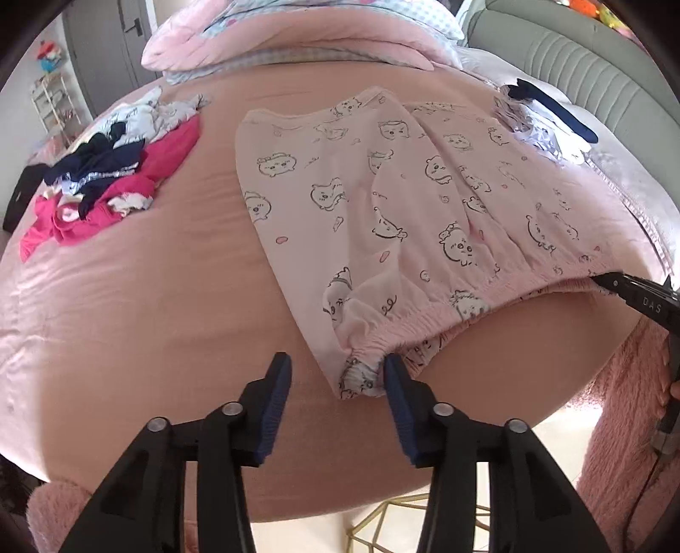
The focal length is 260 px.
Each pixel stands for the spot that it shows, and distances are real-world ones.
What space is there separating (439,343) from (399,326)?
1.27 inches

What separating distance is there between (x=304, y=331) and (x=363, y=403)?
0.056 m

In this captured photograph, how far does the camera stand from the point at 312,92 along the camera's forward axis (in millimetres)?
382

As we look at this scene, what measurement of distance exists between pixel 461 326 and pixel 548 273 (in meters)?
0.109

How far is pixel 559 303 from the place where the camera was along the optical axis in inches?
6.77

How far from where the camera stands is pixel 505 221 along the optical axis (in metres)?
0.200

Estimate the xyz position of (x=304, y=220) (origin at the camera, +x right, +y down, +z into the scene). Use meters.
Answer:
(-0.025, -0.055, 0.202)

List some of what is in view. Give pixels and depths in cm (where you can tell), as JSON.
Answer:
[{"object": "folded quilt", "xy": [297, 38]}, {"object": "pink pajama pants", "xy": [382, 212], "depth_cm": 20.0}, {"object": "bed", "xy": [148, 306], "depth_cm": 16.9}]

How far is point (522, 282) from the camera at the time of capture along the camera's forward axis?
0.167 meters

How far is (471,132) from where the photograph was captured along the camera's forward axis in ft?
0.957

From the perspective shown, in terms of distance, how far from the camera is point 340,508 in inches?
4.41

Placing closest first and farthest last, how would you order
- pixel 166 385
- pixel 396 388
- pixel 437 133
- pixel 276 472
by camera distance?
pixel 396 388
pixel 276 472
pixel 166 385
pixel 437 133

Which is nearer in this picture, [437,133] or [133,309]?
[133,309]

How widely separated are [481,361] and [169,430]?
0.176 m

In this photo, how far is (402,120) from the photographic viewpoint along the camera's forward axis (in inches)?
10.29

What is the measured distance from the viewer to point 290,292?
0.173 meters

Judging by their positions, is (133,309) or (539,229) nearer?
(133,309)

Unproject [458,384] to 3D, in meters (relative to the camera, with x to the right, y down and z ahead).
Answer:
(0.078, 0.060, 0.146)
